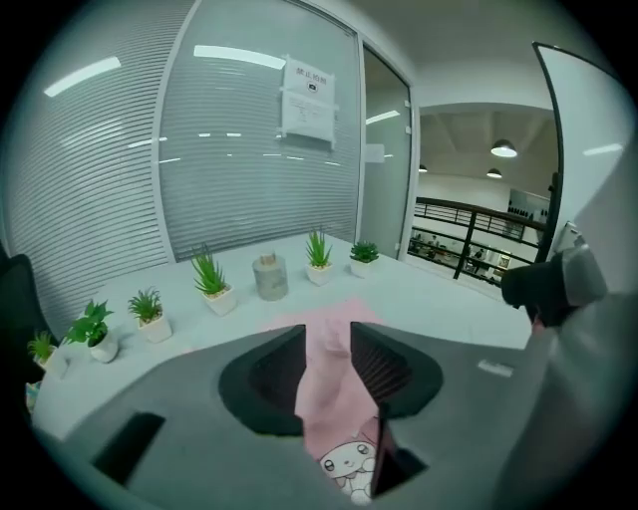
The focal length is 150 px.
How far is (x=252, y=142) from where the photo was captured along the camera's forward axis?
1.748 feet

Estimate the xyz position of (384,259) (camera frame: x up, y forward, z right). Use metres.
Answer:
(-0.024, 0.476, 0.198)

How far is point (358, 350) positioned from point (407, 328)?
0.583 feet

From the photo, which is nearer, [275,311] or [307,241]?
[275,311]

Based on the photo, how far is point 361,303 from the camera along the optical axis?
287 millimetres

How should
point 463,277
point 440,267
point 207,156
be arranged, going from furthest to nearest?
point 440,267, point 463,277, point 207,156

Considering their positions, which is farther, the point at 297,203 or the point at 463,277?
the point at 463,277

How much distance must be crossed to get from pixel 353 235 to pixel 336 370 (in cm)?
103.0

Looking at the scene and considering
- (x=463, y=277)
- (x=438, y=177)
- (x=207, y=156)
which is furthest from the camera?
(x=438, y=177)

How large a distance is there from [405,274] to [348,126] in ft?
3.127

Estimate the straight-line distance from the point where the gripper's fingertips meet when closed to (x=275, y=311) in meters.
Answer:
0.192

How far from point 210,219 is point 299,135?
58.0 cm

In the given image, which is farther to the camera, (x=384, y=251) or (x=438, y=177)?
(x=438, y=177)

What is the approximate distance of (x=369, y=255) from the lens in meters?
0.350

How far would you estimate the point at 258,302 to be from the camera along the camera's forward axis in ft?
0.937

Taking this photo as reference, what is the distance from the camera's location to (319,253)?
1.101 feet

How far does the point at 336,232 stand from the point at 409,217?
3.883 feet

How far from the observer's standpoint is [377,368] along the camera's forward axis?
77mm

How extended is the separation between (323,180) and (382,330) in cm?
86.0

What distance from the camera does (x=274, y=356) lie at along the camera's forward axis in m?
0.071

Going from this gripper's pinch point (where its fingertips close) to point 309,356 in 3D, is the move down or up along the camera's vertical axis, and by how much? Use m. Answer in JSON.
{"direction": "down", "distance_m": 0.086}

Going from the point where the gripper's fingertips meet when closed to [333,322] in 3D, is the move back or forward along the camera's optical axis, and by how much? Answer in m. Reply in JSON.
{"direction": "forward", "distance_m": 0.132}

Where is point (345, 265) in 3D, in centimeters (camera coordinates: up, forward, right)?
(-3.9, 43.8, 6.2)

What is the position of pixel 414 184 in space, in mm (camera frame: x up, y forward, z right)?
(782, 1508, 1041)

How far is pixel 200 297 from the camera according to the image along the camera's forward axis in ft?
0.920

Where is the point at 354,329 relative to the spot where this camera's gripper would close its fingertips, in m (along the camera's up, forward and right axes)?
(-0.004, -0.006, 0.015)

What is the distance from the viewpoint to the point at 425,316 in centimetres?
24.1
